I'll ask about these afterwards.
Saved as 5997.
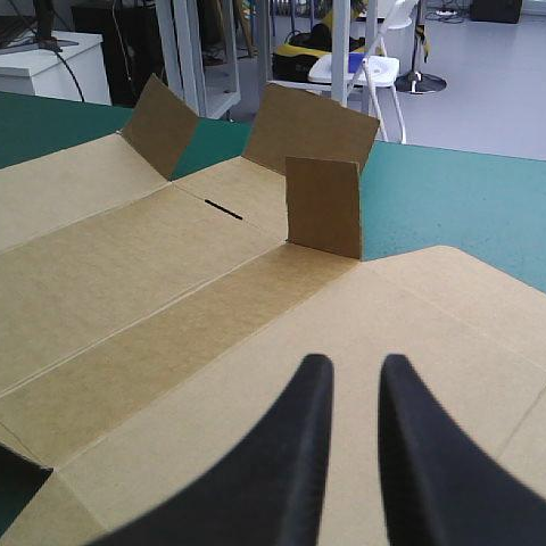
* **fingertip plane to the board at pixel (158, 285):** 33.4 centimeters
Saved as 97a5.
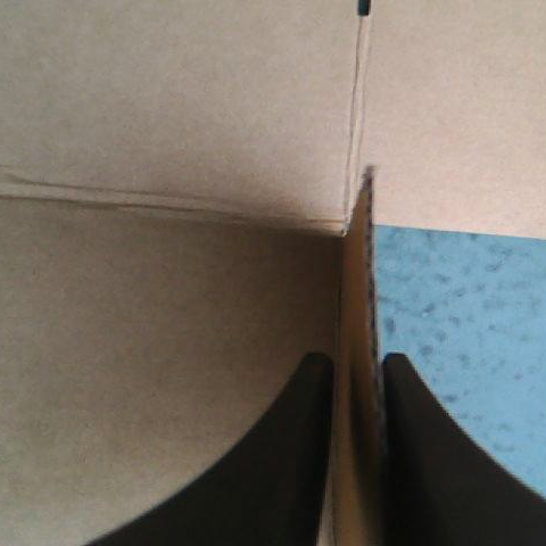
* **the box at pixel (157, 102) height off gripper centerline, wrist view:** Up by 5.6 centimeters
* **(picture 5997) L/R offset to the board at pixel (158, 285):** Left by 16.4 centimeters
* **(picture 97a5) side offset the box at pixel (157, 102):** Left by 5.4 centimeters
